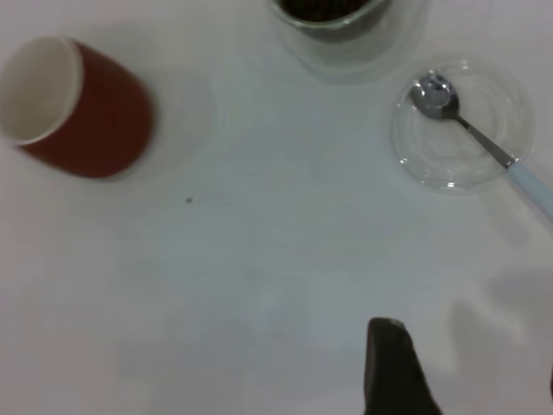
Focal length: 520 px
| range to the lid at 449,165 | 0.341m |
| nearest pick (the point at 119,86, the point at 81,15) | the point at 119,86 |
| the point at 377,281 depth value | 0.343m |
| the point at 200,217 depth value | 0.393m |
